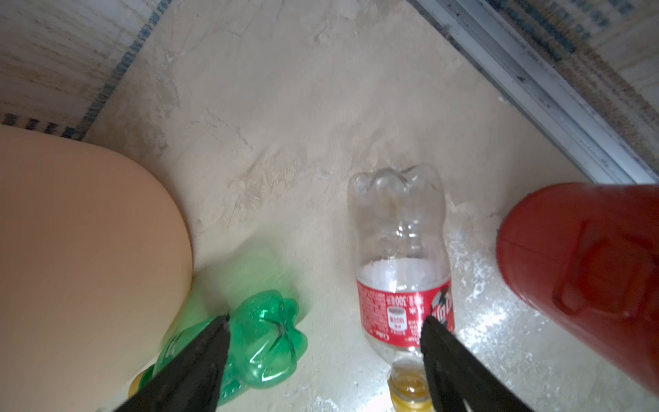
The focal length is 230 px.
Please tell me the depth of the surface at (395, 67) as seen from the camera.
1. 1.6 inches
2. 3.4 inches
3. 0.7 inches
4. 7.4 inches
4.
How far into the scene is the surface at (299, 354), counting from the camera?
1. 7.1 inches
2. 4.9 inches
1.
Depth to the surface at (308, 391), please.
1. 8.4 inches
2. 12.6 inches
1.
